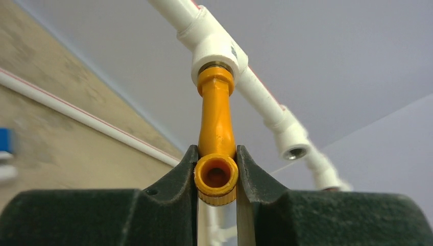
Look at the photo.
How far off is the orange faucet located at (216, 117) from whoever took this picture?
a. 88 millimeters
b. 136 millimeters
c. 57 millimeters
b
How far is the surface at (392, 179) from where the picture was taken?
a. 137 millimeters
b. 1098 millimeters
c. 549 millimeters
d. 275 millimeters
c
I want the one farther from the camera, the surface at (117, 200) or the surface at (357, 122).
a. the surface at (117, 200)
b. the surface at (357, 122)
b
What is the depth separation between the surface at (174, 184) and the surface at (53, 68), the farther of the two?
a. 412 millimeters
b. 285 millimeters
a
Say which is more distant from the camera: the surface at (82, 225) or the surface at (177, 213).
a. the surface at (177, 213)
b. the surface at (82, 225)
a
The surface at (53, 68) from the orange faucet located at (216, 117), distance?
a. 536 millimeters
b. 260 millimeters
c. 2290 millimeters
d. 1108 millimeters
a
